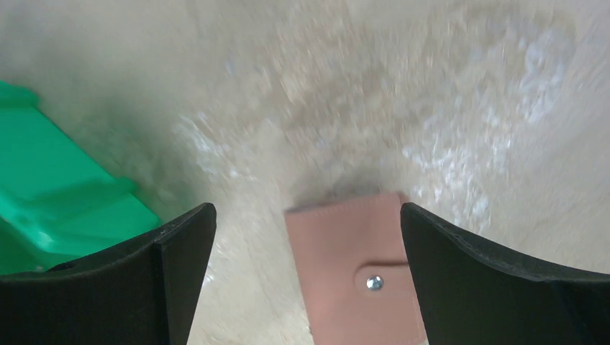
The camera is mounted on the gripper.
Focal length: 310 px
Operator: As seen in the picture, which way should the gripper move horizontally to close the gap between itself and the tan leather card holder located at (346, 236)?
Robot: right
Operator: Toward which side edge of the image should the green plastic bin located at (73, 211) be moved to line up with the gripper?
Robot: right
